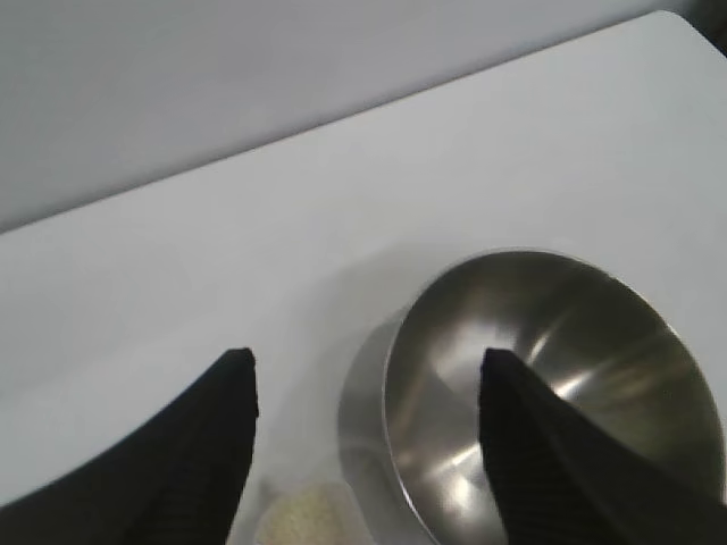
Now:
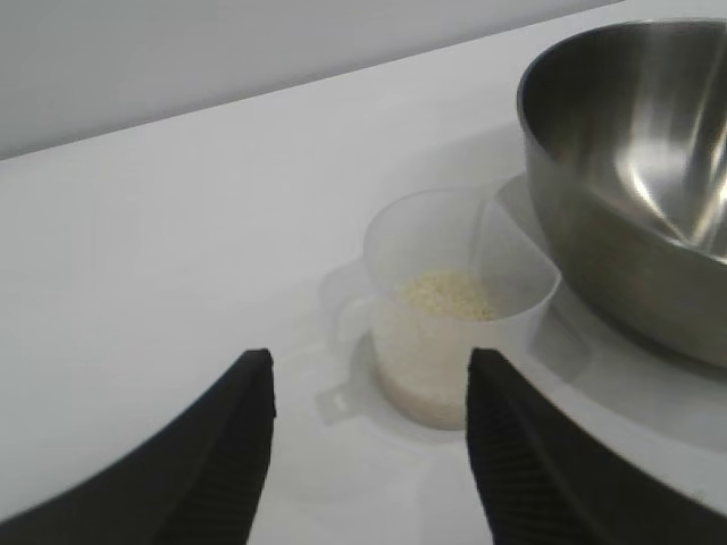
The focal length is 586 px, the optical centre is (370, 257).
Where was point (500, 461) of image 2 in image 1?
on the gripper
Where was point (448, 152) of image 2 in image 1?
[300, 289]
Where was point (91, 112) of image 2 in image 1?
out of view
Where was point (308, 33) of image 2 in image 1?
[164, 126]
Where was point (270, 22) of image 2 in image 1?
[123, 126]
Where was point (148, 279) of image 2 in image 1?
[19, 478]
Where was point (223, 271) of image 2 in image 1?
hidden
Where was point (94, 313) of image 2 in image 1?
out of view
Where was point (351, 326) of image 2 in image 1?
hidden
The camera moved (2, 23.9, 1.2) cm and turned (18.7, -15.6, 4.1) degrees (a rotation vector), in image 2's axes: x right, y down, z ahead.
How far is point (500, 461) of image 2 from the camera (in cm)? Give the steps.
Match in image 1: it moves with the camera, so can't triangulate
Depth ≈ 9.7 cm
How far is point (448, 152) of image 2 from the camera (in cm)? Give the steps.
Match in image 1: (300, 289)
Lens distortion: small
Without the rotation = (300, 289) rotated by (-18.7, 15.6, -4.1) degrees = (473, 493)
Parallax in y = 493 - 152 = 341 px
Pixels from centre = 493 - 257 = 236 px
Depth = (focal length · move down - pixels from centre · move ahead) / parallax = (586 · 23.9 - 236 · 1.2) / 341 = (14005.4 - 283.2) / 341 = 13722.2 / 341 = 40.2 cm
